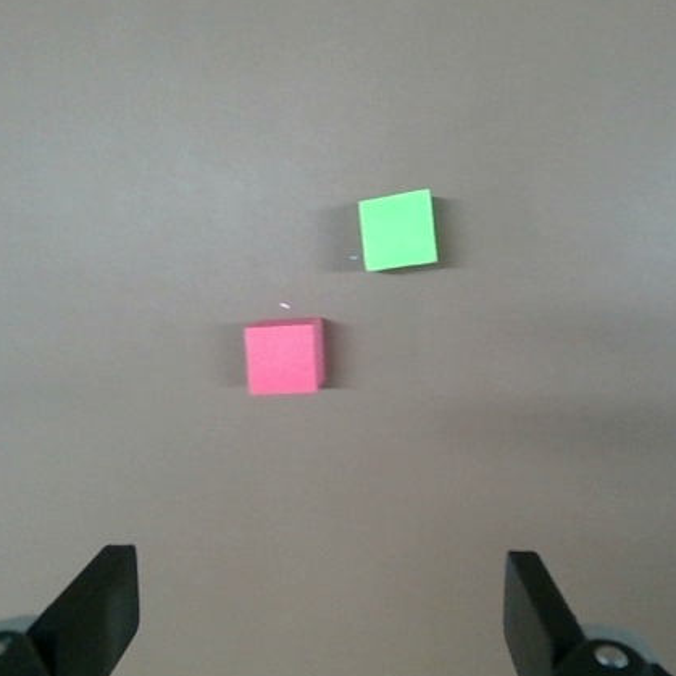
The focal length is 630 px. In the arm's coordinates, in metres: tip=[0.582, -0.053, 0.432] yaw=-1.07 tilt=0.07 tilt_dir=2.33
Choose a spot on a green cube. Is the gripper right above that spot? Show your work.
Green cube: at (399, 229)
Where the gripper would land: (382, 362)
Error right in the picture ≈ 0.019 m
Error up in the picture ≈ 0.121 m
Picture right, in the arm's axes = (cos(yaw), sin(yaw)) = (cos(-1.07), sin(-1.07)) = (0.480, -0.877)
Picture up, in the arm's axes = (-sin(yaw), cos(yaw)) = (0.877, 0.480)
Move = error right · picture right + error up · picture up = 0.019 · (0.480, -0.877) + 0.121 · (0.877, 0.480) = (0.115, 0.041) m
Goal = tip + move = (0.582, -0.053) + (0.115, 0.041) = (0.697, -0.012) m
Length of the move = √(0.115² + 0.041²) = 0.122 m
Lined up (within 0.02 m)? 0.122 ≥ 0.02, so no
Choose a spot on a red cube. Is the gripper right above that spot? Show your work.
Red cube: at (281, 357)
Where the gripper would land: (382, 362)
Error right in the picture ≈ -0.087 m
Error up in the picture ≈ 0.012 m
Picture right, in the arm's axes = (cos(yaw), sin(yaw)) = (cos(-1.07), sin(-1.07)) = (0.480, -0.877)
Picture up, in the arm's axes = (-sin(yaw), cos(yaw)) = (0.877, 0.480)
Move = error right · picture right + error up · picture up = -0.087 · (0.480, -0.877) + 0.012 · (0.877, 0.480) = (-0.031, 0.082) m
Goal = tip + move = (0.582, -0.053) + (-0.031, 0.082) = (0.551, 0.029) m
Length of the move = √((-0.031)² + 0.082²) = 0.088 m
Lined up (within 0.02 m)? 0.088 ≥ 0.02, so no
